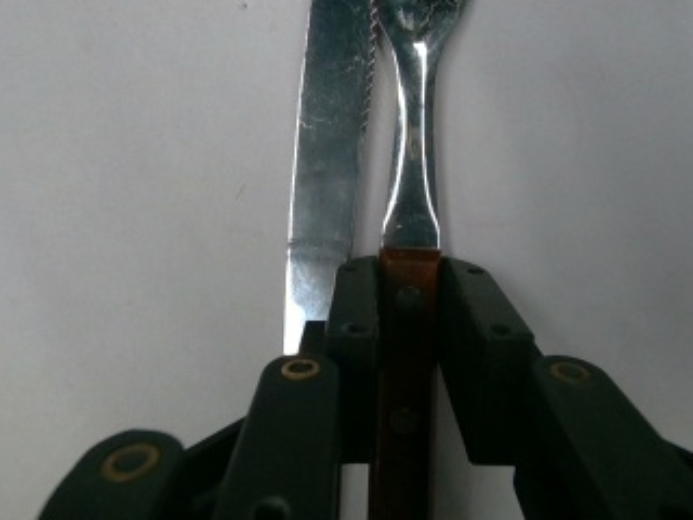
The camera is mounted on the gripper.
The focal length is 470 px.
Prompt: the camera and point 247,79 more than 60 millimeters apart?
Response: Yes.

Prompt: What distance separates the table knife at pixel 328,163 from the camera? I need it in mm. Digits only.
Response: 104

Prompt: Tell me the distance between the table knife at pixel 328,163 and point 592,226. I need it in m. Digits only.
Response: 0.059

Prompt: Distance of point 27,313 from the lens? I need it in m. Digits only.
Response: 0.114

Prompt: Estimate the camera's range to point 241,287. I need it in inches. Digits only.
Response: 4.3

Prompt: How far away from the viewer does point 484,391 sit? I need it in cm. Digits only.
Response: 6.8

